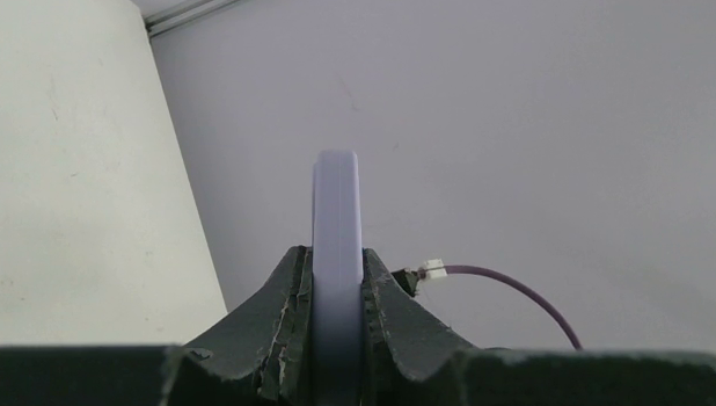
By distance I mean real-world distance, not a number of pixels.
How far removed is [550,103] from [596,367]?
0.78 meters

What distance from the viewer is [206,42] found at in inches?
33.30

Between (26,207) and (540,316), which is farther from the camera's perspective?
(540,316)

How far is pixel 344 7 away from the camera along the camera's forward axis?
814 millimetres

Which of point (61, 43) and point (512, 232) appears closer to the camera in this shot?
point (61, 43)

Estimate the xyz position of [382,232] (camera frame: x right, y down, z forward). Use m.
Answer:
(0.037, 0.045, 0.771)

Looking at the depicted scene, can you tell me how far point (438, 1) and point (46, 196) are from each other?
61.6 cm

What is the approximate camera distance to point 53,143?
50.6cm

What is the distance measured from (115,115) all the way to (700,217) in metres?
0.81

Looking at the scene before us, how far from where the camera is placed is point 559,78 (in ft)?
2.47

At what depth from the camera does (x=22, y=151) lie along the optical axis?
46.1 centimetres

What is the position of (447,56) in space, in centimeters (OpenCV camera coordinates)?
(13.9, -22.7, 78.2)

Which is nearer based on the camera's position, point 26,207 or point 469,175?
point 26,207

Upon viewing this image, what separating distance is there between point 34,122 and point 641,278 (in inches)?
30.53

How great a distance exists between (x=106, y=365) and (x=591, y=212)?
779 mm

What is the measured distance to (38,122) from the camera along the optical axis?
496 mm

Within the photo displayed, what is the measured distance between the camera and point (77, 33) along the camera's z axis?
621 mm

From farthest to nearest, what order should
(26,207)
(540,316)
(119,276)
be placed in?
1. (540,316)
2. (119,276)
3. (26,207)

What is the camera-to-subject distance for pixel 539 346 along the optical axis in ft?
2.38

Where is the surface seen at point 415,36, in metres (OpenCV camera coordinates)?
(0.090, -0.262, 0.792)

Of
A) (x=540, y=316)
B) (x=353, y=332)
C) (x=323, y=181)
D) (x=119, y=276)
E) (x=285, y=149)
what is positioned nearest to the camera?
(x=353, y=332)

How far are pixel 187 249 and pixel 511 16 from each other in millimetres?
599

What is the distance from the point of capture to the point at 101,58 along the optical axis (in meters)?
0.66
